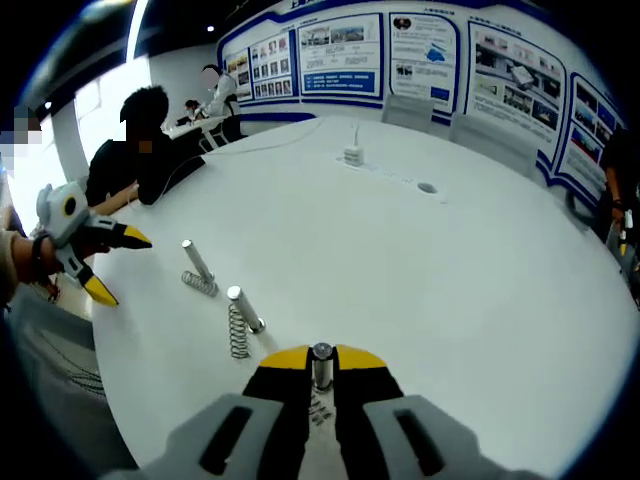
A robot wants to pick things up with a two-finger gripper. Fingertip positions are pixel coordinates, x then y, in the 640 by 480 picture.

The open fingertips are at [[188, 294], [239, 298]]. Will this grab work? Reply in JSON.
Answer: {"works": false, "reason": "misses"}

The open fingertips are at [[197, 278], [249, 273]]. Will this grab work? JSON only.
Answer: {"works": false, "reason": "misses"}

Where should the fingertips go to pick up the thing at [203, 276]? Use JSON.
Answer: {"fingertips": [[185, 266], [211, 263]]}

